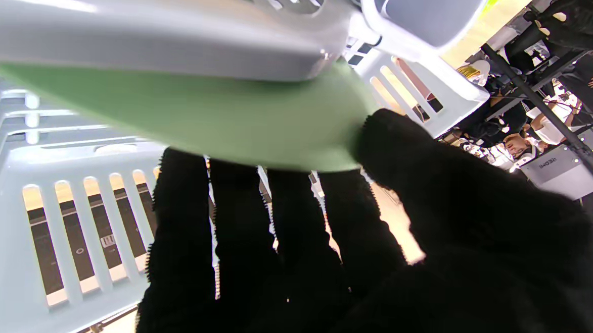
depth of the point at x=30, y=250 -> About 223 millimetres from the camera.
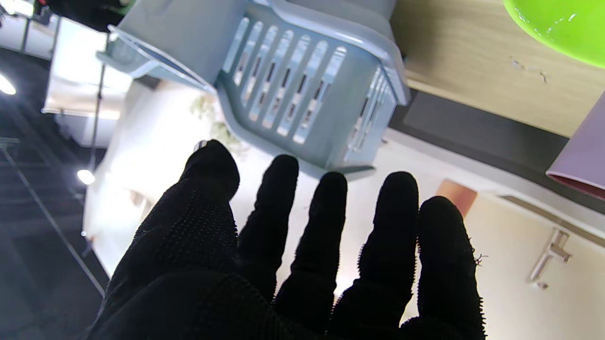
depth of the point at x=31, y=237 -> About 2602 millimetres from the camera.
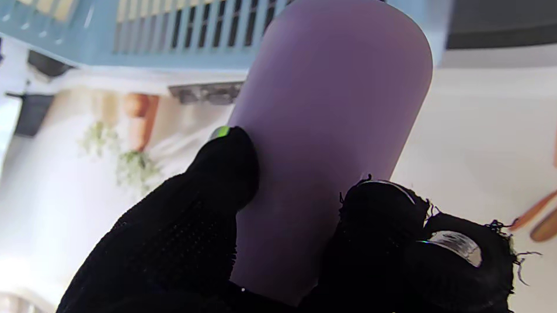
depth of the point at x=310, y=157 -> About 114 millimetres from the camera.
